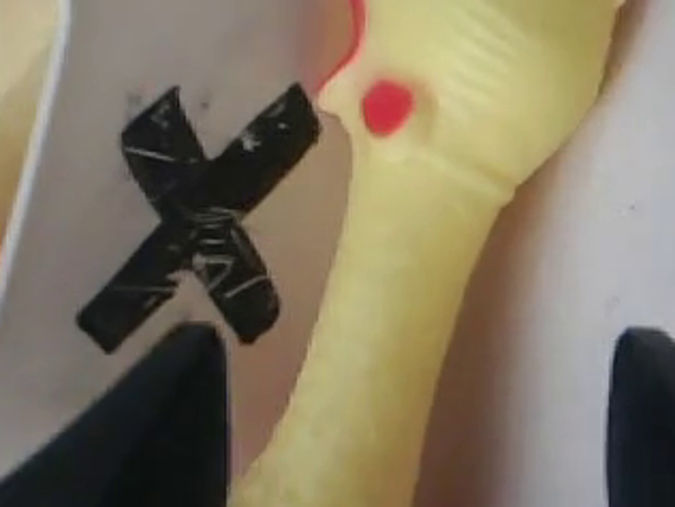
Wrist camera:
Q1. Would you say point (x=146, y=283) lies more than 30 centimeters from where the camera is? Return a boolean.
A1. false

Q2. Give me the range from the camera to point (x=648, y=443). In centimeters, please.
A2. The camera is 10.3 centimeters from point (x=648, y=443).

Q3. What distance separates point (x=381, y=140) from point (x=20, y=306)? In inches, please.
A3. 2.7 inches

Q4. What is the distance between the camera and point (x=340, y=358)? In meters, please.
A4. Depth: 0.192 meters.

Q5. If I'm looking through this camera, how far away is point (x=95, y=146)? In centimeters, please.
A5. I'd estimate 18.7 centimeters.

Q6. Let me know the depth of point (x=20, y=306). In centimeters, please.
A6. Depth: 18.6 centimeters.

